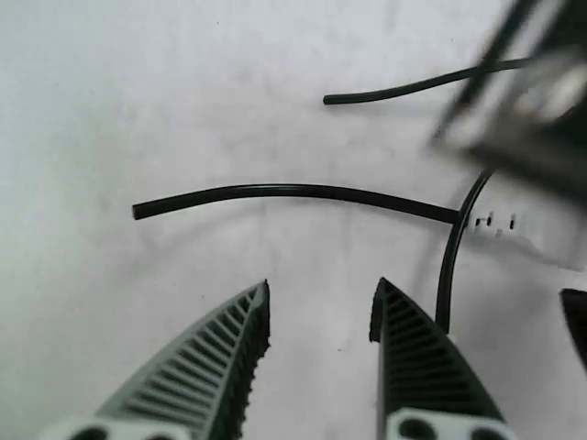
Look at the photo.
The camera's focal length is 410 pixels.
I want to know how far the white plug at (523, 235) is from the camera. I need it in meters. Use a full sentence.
The estimated depth of the white plug at (523, 235) from the camera is 0.151 meters.
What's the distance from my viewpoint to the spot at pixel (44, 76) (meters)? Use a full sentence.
Along the camera's viewing axis, the spot at pixel (44, 76) is 0.204 meters out.
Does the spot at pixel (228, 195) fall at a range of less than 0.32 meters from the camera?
Yes.
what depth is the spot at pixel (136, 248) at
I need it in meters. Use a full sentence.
The camera is separated from the spot at pixel (136, 248) by 0.180 meters.
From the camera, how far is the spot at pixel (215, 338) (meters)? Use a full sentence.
The image puts the spot at pixel (215, 338) at a depth of 0.100 meters.
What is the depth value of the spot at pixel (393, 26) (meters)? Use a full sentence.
From the lens, the spot at pixel (393, 26) is about 0.172 meters away.
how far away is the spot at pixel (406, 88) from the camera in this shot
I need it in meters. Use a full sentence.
The camera sees the spot at pixel (406, 88) at a depth of 0.167 meters.
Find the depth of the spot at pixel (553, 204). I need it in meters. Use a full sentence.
The depth of the spot at pixel (553, 204) is 0.151 meters.
